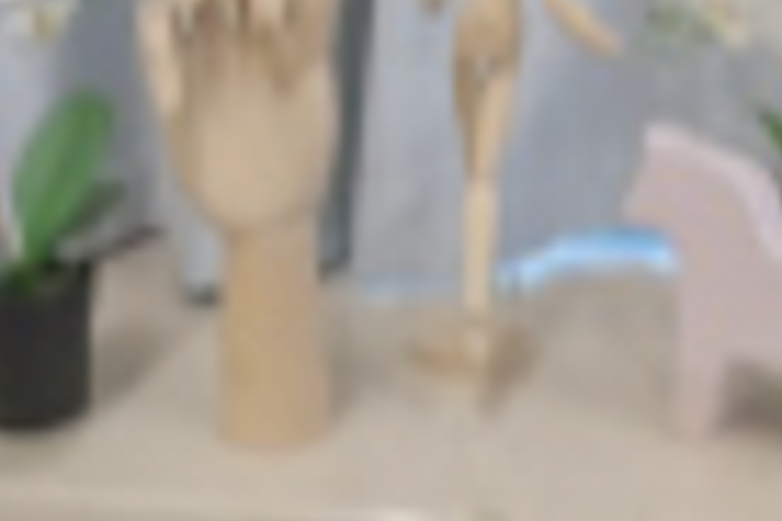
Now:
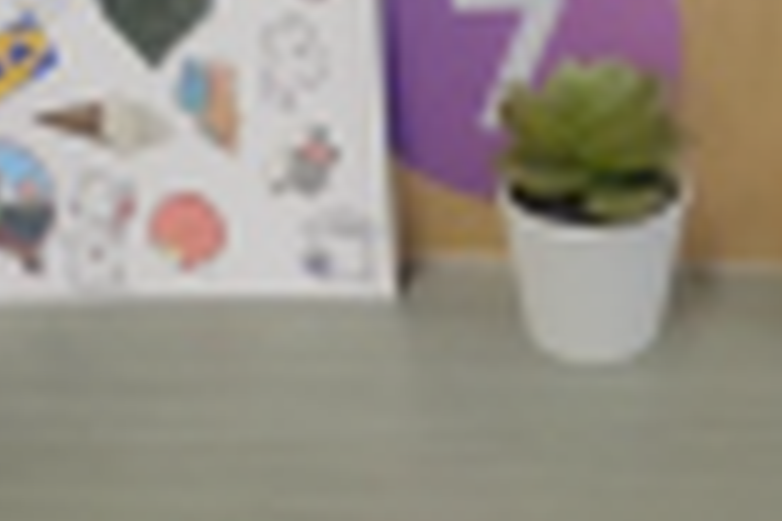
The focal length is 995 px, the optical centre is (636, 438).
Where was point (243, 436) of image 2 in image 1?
out of view
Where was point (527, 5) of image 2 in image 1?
out of view
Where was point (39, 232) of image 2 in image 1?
out of view
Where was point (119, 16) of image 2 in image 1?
out of view
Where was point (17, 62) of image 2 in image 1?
out of view
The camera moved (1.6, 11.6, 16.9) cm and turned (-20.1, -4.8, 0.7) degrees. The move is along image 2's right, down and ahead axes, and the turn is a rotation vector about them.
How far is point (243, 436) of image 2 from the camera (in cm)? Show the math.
Same point in image 1: out of view, so can't triangulate
Depth ≈ 31.6 cm
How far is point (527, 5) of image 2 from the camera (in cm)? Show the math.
Same point in image 1: out of view, so can't triangulate
Depth ≈ 31.3 cm
